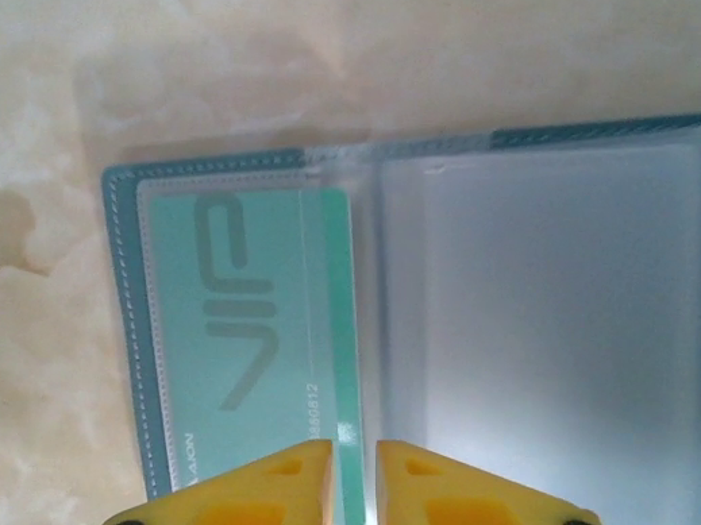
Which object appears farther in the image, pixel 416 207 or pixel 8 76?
pixel 8 76

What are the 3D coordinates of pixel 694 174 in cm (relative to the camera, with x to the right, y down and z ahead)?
(7.0, -1.8, 10.7)

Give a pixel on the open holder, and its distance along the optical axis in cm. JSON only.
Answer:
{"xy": [554, 313], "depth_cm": 11.8}

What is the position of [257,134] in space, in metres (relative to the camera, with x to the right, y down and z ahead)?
(-0.024, -0.033, 0.135)

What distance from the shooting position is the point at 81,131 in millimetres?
152

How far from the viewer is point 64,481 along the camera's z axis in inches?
6.69

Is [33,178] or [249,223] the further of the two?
[33,178]

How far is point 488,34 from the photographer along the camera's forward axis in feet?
0.381

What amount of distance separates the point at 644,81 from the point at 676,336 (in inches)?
2.12

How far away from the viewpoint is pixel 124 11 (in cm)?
14.3

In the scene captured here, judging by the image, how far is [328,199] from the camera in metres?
0.126

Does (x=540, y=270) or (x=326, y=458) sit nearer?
(x=326, y=458)

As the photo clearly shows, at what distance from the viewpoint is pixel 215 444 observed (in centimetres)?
14.1

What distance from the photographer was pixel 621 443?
0.118 meters

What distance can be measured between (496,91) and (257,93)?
5.8 cm

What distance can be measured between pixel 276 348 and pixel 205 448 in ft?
0.121

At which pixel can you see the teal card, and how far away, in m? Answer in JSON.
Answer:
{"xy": [251, 342], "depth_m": 0.134}

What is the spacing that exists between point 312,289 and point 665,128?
0.275ft

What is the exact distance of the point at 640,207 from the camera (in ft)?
0.365
